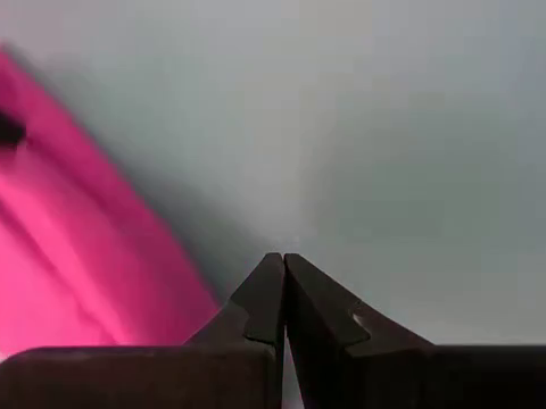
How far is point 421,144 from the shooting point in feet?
0.378

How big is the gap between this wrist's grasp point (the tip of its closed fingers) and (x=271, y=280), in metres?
0.024

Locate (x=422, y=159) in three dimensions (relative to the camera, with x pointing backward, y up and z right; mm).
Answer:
(-116, 14, 46)

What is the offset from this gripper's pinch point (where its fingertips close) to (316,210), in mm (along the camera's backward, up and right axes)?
(-24, 18, 13)

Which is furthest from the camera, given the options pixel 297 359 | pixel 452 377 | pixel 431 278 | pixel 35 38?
pixel 35 38

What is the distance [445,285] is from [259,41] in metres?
0.103

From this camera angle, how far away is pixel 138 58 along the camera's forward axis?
0.151 m

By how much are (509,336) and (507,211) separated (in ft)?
0.131

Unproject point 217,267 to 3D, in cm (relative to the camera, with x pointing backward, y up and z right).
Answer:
(-15.8, -2.7, -2.4)

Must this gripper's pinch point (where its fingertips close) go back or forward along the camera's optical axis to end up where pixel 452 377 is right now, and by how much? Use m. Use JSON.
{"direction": "back", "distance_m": 0.073}

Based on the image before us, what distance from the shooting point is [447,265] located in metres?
0.120

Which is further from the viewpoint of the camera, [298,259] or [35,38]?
[35,38]

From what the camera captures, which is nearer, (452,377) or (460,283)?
(452,377)

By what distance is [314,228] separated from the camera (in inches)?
5.33

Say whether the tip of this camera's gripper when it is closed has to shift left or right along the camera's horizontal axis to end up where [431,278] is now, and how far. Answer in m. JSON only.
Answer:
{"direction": "right", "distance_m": 0.049}

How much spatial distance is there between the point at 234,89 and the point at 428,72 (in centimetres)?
6.5

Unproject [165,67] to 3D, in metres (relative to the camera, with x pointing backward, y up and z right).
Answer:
(-0.146, 0.056, -0.044)

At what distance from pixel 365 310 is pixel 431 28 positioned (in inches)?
3.29

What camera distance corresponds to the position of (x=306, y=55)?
0.123 meters

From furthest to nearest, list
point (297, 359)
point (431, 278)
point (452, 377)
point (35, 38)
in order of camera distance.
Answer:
point (35, 38) → point (431, 278) → point (297, 359) → point (452, 377)

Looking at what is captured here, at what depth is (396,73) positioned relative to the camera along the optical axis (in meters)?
0.114

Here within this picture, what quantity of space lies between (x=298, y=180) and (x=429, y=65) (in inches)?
2.12

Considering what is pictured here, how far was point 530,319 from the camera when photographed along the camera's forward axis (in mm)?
114

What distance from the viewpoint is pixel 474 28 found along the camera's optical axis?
4.08 inches

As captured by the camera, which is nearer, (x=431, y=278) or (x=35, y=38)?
(x=431, y=278)

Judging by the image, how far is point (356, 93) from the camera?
11.9 centimetres
